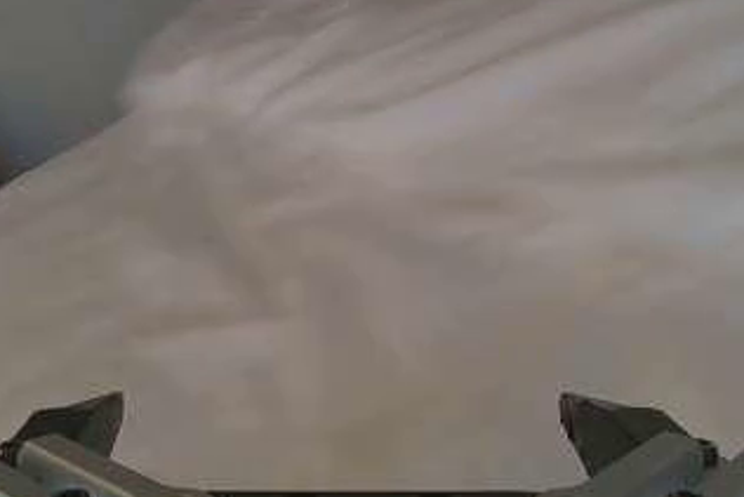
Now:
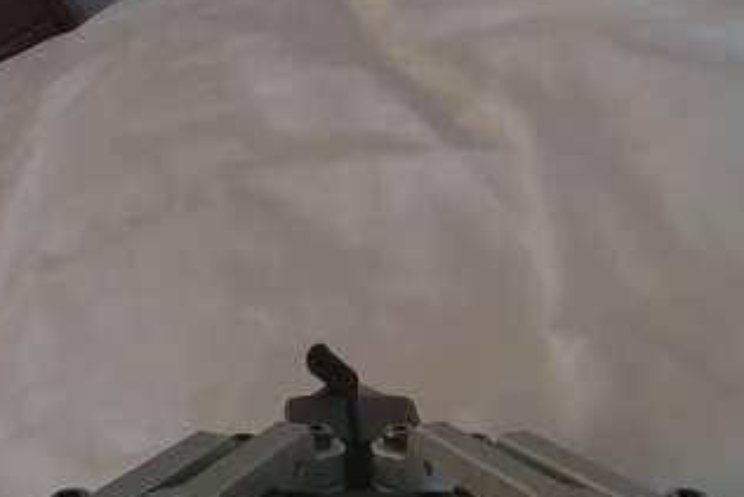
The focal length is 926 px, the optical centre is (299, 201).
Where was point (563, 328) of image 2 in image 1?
[320, 444]
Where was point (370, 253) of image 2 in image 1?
[207, 400]
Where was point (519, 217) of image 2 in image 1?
[302, 368]
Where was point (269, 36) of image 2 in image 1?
[143, 221]
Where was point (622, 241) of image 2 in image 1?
[360, 381]
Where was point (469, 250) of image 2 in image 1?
[271, 394]
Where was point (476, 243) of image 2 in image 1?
[275, 388]
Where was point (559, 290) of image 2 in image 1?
[320, 418]
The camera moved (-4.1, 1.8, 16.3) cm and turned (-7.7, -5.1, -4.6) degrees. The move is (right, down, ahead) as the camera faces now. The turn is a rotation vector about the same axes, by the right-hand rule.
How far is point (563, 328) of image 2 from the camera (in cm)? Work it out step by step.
In image 1: (320, 444)
Lens distortion: small
With the camera's turn undone = (320, 444) rotated by (7.7, 5.1, 4.6) degrees = (387, 320)
Disparity in x = 387 − 563 = -176 px
Pixels from centre = 387 − 299 = 88 px
Depth = (focal length × move right − pixels from centre × move ahead) / disparity = (926 × (-4.1) − 88 × 16.3) / (-176) = (-3796.6 − 1434.4) / (-176) = -5231 / (-176) = 29.7 cm
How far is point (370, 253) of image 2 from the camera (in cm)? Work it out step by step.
In image 1: (207, 400)
Lens distortion: small
With the camera's turn undone = (207, 400) rotated by (7.7, 5.1, 4.6) degrees = (280, 268)
Disparity in x = 280 − 370 = -90 px
Pixels from centre = 280 − 299 = -19 px
Depth = (focal length × move right − pixels from centre × move ahead) / disparity = (926 × (-4.1) − (-19) × 16.3) / (-90) = (-3796.6 − (-309.7)) / (-90) = -3486.9 / (-90) = 38.7 cm
